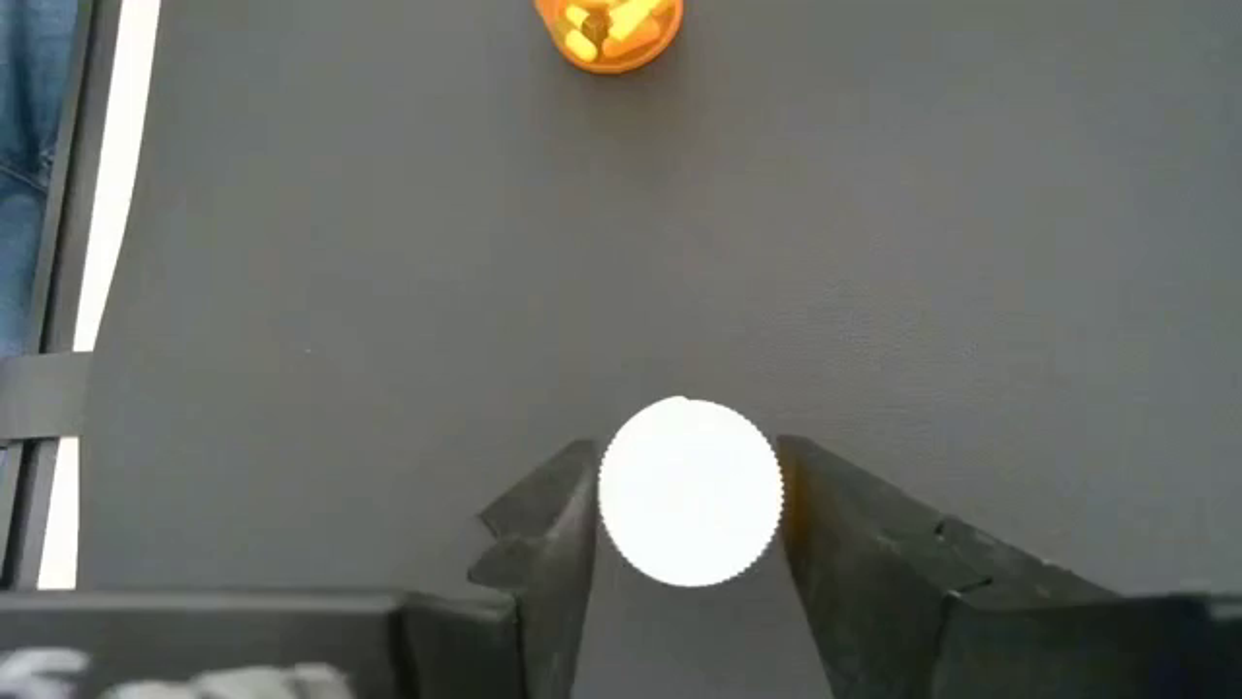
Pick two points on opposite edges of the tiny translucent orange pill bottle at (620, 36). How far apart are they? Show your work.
Real size ~ 3.3 cm
Endpoints: (552, 36), (674, 36)
Size in pixels = 674 - 552 = 122 px
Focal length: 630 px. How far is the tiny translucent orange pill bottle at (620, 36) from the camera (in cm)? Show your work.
Distance from the camera = focal length * real size / size in pixels = 630 * 3.3 / 122 = 17.0 cm
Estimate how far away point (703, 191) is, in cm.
16.6
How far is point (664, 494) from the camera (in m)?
0.10
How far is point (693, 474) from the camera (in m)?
0.10
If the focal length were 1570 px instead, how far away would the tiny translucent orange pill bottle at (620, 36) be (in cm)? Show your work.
Distance from the camera = focal length * real size / size in pixels = 1570 * 3.3 / 122 = 42.5 cm
